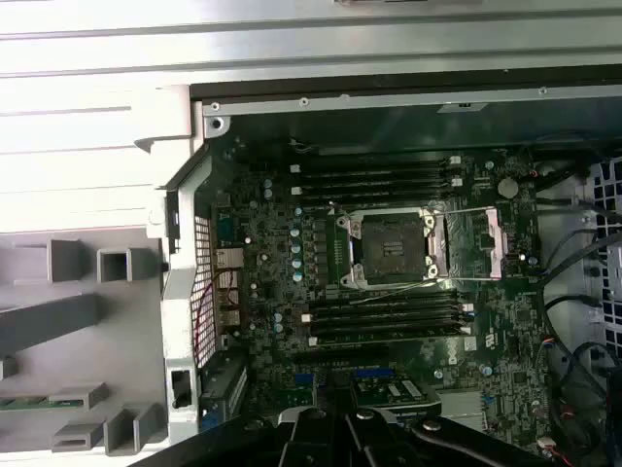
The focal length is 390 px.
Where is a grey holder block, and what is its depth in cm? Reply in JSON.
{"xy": [128, 265], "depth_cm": 33.4}
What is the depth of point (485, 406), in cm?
35.9
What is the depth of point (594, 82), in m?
0.219
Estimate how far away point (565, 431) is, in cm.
35.8
